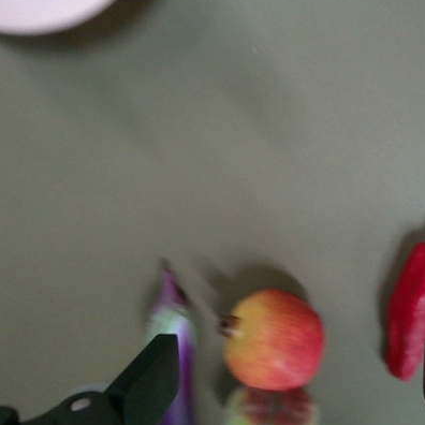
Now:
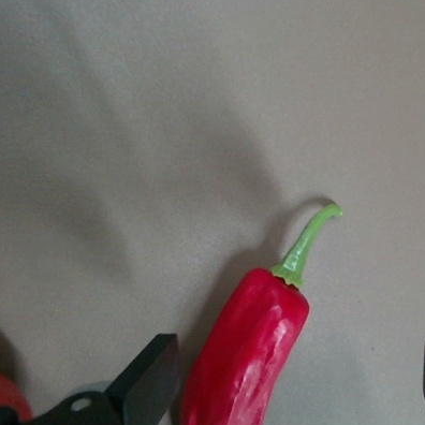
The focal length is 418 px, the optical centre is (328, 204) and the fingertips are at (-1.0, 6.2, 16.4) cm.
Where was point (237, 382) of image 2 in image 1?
[416, 306]
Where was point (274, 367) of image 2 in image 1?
out of view
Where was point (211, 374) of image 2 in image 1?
[401, 301]
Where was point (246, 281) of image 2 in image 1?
[415, 250]
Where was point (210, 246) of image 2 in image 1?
[392, 230]
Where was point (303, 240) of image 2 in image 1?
out of view
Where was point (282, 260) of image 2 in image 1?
out of view
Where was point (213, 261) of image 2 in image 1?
[394, 238]
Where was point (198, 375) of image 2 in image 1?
[394, 302]
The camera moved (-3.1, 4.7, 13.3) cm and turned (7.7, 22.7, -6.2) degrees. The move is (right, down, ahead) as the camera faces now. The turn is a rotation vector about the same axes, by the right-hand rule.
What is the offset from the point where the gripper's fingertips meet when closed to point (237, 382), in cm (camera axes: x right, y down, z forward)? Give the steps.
Same point in image 1: (416, 306)
Lens distortion: small
Corrected for the turn = (416, 306) rotated by (-7.7, -22.7, 6.2) degrees = (233, 369)
Shift in y = 369 - 382 = -13 px
Pixels from centre = 369 - 204 = 165 px
Depth = (focal length * move down - pixels from centre * move ahead) / shift = (418 * 4.7 - 165 * 13.3) / (-13) = (1964.6 - 2194.5) / (-13) = -229.9 / (-13) = 17.7 cm
Right of the camera = (x - centre x) * depth / focal length = (237 - 328) * 17.7 / 418 = -3.9 cm
Down from the camera = (y - centre y) * depth / focal length = (382 - 204) * 17.7 / 418 = 7.5 cm
Offset = (right, down, depth) - fingertips = (-3.9, 7.5, 17.7) - (-1.0, 6.2, 16.4) = (-2.9, 1.3, 1.3) cm
If I closed now, would that point be between the fingertips? maybe
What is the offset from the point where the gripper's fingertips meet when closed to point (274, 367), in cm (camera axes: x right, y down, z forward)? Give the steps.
Same point in image 1: out of view, so can't triangulate
Depth by eye ≈ 18.7 cm
Right of the camera = (x - centre x) * depth / focal length = (274 - 328) * 18.7 / 418 = -2.4 cm
Down from the camera = (y - centre y) * depth / focal length = (367 - 204) * 18.7 / 418 = 7.3 cm
Offset = (right, down, depth) - fingertips = (-2.4, 7.3, 18.7) - (-1.0, 6.2, 16.4) = (-1.4, 1.1, 2.3) cm
If I closed now, would that point be between the fingertips? no
